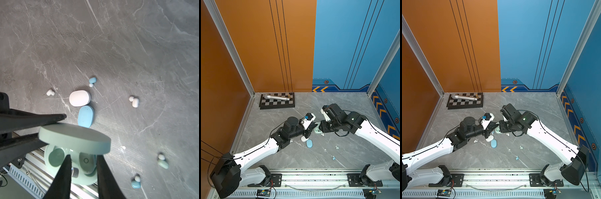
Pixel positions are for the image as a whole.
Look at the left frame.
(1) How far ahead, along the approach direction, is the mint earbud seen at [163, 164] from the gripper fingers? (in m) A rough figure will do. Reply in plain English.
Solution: The approach-axis offset between the TCP and the mint earbud seen at [163, 164] is 0.10 m.
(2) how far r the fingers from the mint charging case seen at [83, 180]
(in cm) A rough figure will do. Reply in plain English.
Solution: Straight-line range from the fingertips to the mint charging case seen at [83, 180]: 2 cm.
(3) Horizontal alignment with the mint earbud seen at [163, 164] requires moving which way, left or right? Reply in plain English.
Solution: The side of the gripper that the mint earbud seen at [163, 164] is on is the right.
